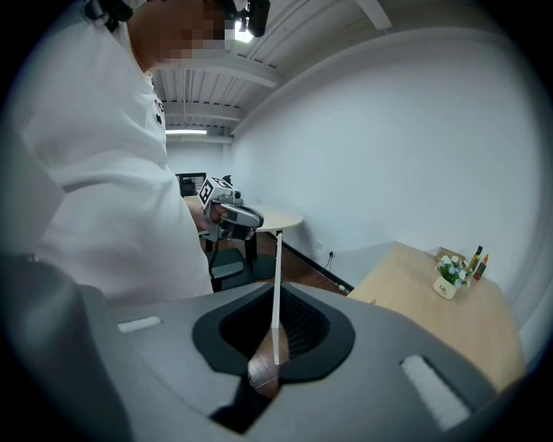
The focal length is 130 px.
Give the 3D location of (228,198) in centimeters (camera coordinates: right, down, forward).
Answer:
(-13.0, -5.4, 32.9)

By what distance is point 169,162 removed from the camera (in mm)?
3797

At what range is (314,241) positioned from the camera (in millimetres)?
1676

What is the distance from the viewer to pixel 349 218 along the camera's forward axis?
123.5 centimetres

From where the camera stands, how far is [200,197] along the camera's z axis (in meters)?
0.333

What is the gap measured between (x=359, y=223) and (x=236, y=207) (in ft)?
4.036

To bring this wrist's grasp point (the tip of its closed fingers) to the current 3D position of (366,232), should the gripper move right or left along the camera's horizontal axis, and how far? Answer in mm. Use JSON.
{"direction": "right", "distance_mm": 849}

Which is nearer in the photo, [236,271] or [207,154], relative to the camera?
[236,271]

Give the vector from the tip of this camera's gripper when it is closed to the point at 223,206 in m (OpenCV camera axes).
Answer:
(-0.122, -0.081, 0.187)

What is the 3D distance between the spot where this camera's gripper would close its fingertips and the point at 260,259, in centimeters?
191.4

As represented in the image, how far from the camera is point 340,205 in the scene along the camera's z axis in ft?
4.280

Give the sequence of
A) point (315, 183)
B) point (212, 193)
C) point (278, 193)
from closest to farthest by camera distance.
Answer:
1. point (212, 193)
2. point (315, 183)
3. point (278, 193)

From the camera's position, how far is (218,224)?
316 millimetres

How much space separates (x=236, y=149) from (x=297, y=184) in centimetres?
307.6

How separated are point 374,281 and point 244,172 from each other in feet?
11.591

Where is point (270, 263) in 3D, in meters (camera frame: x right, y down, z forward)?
(-0.104, 0.652, 1.824)

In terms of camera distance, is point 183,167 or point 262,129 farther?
point 183,167

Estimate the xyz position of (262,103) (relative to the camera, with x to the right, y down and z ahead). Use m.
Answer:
(-0.304, -2.221, 2.017)

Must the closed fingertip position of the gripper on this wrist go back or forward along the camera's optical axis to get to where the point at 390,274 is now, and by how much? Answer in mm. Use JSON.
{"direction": "forward", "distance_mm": 406}

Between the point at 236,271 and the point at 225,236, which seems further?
the point at 236,271

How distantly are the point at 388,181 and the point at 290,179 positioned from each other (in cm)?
129.0

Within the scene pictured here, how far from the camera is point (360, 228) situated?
114.6 centimetres

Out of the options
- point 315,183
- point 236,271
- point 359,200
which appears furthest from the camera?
point 315,183

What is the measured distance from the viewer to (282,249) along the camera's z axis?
7.216 feet

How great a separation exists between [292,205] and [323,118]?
48.53 inches

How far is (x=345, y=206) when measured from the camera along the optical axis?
125.6 cm

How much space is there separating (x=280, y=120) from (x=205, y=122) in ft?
11.320
